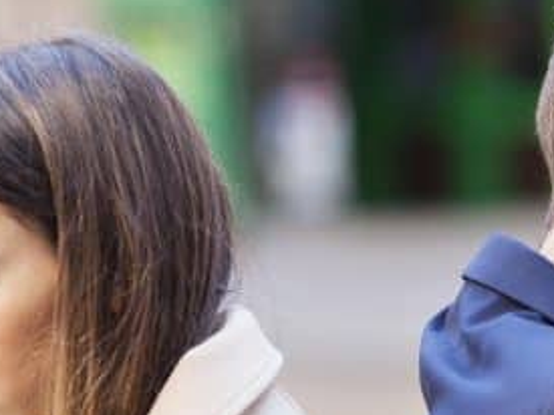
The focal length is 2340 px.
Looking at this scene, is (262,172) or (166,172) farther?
(262,172)

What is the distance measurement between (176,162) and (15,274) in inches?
7.7

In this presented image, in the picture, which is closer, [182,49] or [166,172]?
[166,172]

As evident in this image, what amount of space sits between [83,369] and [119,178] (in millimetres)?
194

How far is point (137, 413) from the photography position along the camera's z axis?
2.34 metres

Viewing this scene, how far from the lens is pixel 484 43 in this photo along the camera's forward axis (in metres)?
16.3

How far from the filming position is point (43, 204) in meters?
2.34

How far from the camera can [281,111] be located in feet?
51.2

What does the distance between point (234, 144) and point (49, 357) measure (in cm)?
1305

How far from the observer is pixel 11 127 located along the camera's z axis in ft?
7.69

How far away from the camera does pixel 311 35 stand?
1579 cm

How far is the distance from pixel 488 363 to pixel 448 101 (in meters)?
14.2

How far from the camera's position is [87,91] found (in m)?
2.36

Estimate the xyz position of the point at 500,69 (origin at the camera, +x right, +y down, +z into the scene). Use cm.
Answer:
(155, -96, 1618)

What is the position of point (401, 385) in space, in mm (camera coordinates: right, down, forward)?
(503, 720, 9436)

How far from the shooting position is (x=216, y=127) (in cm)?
1517

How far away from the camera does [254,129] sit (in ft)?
51.4

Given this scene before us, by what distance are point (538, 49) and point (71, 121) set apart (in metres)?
13.8

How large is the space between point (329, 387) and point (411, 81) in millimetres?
7331

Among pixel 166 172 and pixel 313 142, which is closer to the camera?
pixel 166 172

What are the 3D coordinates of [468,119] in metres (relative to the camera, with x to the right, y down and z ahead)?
(1.34, -0.61, 16.30)
